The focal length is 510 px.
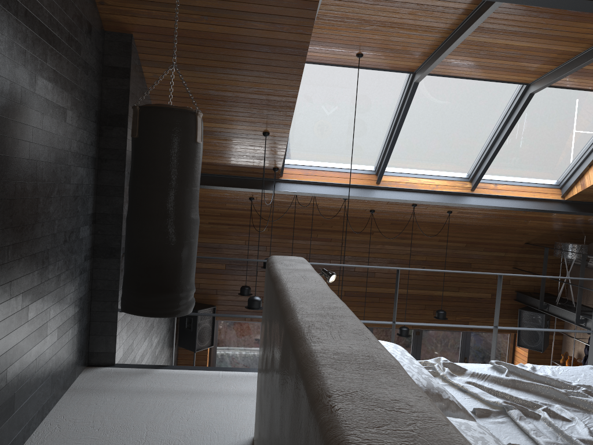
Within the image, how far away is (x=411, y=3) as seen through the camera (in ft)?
13.3

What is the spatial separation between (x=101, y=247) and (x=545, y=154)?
558 cm

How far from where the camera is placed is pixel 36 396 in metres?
2.97

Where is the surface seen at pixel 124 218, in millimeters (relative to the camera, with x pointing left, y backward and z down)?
(1380, -4115, -26)

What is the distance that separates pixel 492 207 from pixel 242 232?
395 cm

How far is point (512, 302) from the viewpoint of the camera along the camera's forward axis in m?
9.39

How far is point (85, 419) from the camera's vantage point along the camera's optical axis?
3163 millimetres

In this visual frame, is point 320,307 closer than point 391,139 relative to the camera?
Yes

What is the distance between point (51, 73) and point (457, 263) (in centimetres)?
781

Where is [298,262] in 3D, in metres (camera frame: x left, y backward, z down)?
(-0.01, -2.77, 0.22)

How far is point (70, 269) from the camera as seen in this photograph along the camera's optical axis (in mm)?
3486

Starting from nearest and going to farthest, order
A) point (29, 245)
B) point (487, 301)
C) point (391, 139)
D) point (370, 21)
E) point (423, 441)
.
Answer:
point (423, 441) → point (29, 245) → point (370, 21) → point (391, 139) → point (487, 301)

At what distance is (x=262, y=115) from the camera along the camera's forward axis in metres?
5.12

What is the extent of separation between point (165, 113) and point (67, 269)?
128 cm

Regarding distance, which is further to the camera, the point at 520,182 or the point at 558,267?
the point at 558,267

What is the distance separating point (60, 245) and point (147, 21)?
1802 mm

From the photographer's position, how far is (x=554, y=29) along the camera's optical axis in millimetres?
4364

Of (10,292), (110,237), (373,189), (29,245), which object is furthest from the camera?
(373,189)

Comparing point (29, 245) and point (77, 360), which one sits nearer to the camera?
point (29, 245)

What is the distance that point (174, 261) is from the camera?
3.07 meters

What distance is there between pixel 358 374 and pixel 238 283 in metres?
7.91

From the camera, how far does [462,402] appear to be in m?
2.22

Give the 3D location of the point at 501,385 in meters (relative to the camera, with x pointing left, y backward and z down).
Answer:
(-0.98, -2.47, 0.79)
